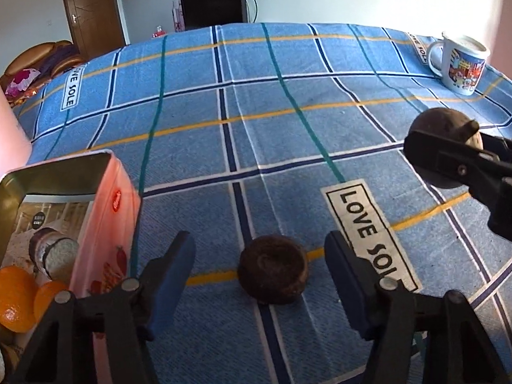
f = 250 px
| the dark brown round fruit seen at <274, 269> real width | 3.5cm. |
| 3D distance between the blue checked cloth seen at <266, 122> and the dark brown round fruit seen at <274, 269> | 16.3cm. |
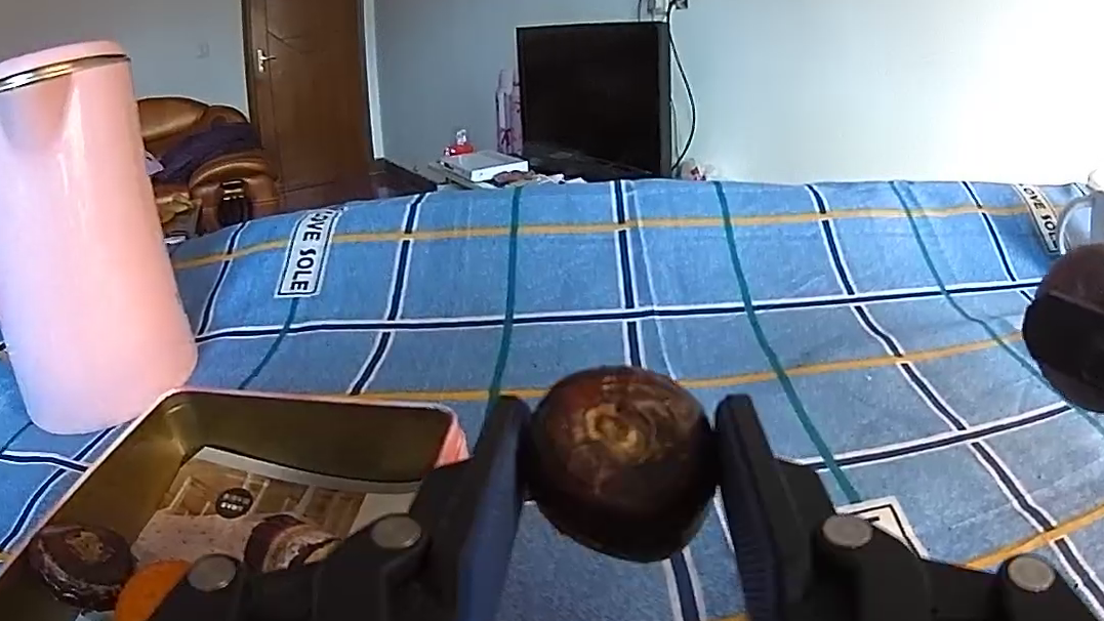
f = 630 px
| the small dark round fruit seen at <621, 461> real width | 3.5cm. |
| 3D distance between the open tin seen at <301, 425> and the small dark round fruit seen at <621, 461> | 19.8cm. |
